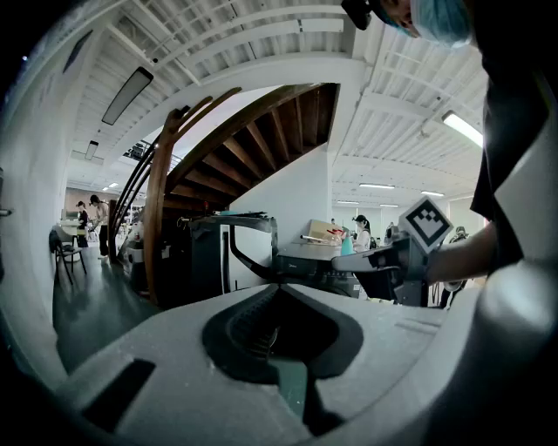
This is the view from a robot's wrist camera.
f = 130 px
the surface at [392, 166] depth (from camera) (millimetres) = 2639
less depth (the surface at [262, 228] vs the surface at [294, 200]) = surface at [262, 228]
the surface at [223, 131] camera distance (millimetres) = 1029
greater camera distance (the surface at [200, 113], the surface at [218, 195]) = surface at [218, 195]
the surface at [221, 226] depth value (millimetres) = 950
